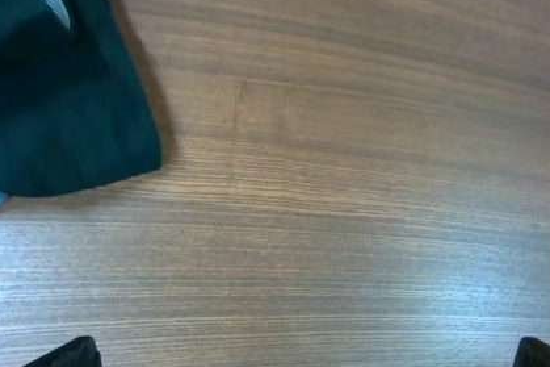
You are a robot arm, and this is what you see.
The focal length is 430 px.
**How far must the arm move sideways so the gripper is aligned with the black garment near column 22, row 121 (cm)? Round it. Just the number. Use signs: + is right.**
-16

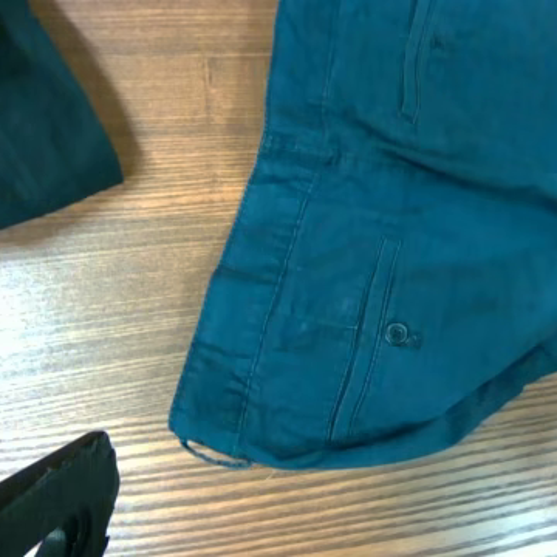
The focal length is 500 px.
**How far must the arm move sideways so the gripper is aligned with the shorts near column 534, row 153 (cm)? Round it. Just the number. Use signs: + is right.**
14

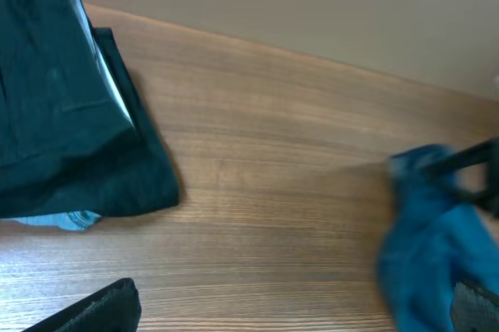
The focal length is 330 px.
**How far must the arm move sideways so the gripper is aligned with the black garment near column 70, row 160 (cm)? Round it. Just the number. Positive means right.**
-23

